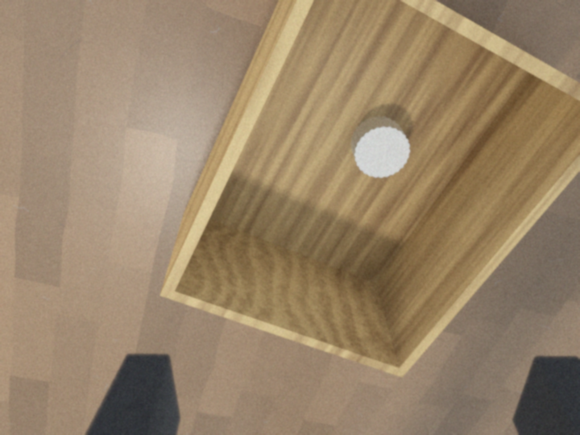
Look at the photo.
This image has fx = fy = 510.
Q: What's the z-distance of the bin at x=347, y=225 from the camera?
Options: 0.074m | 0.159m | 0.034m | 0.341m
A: 0.341m
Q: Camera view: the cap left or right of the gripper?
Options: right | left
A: right
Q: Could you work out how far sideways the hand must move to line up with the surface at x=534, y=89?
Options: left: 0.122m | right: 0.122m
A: right: 0.122m
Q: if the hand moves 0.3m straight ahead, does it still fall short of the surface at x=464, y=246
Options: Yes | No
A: No
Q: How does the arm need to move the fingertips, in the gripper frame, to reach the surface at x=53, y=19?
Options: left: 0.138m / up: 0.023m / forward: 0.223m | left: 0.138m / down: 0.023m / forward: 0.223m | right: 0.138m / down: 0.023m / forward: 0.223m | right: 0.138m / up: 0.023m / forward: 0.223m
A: left: 0.138m / up: 0.023m / forward: 0.223m
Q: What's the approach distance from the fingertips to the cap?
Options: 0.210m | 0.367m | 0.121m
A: 0.210m
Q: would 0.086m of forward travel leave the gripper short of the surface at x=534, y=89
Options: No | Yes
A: Yes
